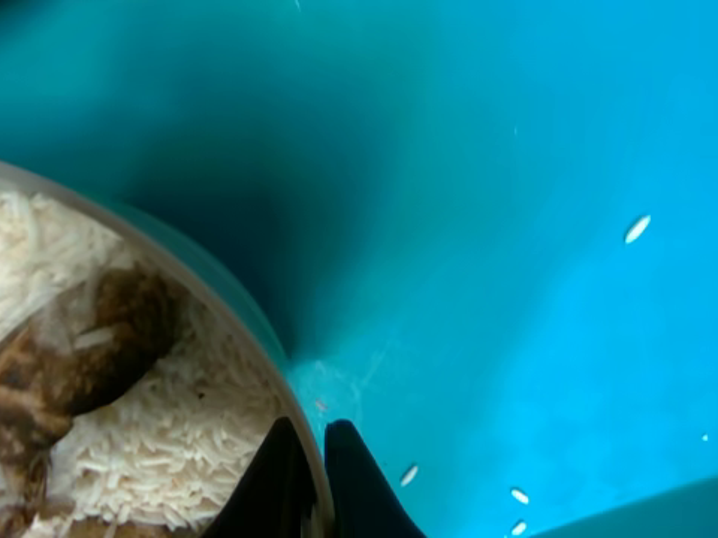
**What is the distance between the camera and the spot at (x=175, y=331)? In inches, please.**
4.0 in

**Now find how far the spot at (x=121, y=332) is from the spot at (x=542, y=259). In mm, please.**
96 mm

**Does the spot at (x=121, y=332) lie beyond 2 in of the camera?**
yep

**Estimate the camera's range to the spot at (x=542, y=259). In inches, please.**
4.6 in

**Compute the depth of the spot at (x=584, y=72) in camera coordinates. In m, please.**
0.105 m

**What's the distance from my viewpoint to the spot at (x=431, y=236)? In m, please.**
0.110 m

